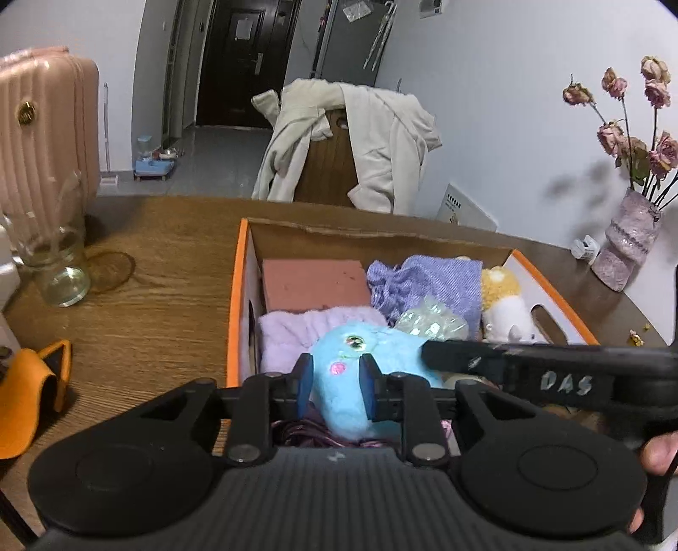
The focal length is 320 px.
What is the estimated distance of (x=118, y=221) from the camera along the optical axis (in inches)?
14.00

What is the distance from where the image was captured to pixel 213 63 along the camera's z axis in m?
3.28

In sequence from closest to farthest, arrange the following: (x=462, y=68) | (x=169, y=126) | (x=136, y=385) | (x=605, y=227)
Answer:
1. (x=136, y=385)
2. (x=605, y=227)
3. (x=462, y=68)
4. (x=169, y=126)

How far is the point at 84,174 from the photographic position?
0.931ft

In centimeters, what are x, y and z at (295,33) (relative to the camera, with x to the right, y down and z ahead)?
(-56.6, -331.9, 321.6)

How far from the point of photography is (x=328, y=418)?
15.4 cm

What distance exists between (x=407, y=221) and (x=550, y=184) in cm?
71.1

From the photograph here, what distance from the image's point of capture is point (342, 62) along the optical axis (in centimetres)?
228.6

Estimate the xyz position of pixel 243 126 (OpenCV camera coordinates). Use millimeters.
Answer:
(-1320, -2205, 3912)

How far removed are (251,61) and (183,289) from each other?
14.584 feet

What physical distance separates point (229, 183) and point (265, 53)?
8.284 ft

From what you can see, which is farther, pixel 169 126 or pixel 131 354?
pixel 169 126

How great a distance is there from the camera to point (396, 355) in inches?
7.35

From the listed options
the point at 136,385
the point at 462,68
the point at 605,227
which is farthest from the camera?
the point at 462,68

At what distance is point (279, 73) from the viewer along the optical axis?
358.3 cm

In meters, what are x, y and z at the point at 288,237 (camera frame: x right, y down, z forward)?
(-0.046, -0.044, 0.294)

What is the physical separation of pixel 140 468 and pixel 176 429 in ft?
0.06

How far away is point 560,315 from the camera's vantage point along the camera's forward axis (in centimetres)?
28.7

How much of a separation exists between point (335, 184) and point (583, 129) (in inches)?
33.41

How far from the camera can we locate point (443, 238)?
0.51 m

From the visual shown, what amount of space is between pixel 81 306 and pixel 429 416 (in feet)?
1.03

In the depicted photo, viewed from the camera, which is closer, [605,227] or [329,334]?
[329,334]

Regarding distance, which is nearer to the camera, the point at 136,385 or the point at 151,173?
the point at 136,385
